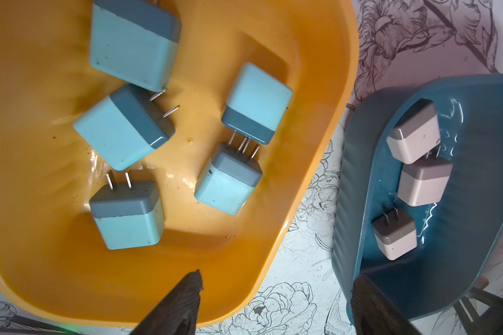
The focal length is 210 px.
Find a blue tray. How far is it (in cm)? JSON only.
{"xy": [495, 110], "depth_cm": 19.4}
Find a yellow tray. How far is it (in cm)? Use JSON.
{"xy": [286, 26], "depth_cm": 16.3}
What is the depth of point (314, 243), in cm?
25.8
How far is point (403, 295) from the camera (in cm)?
26.0
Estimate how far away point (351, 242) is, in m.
0.198
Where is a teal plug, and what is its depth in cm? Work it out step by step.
Location: (232, 174)
Endpoints: (213, 206), (246, 148)
Span in the image = √((246 − 213)² + (206 − 148)²) = 67 px
Physical span ≈ 5.3 cm
Distance from the camera = focal length × physical span / span in the image = 210 × 5.3 / 67 = 16.6 cm
